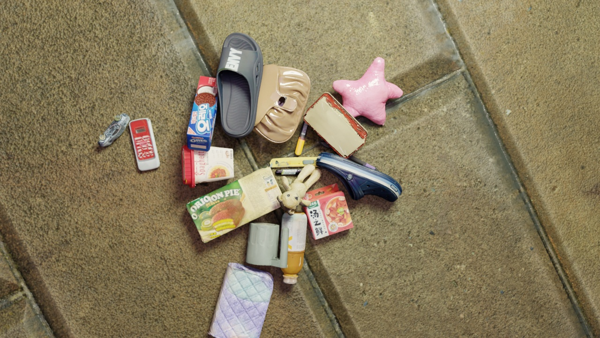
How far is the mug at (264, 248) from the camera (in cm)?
112.5
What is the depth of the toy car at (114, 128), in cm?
110.9
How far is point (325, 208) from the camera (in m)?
1.153
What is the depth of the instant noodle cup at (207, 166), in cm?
111.1
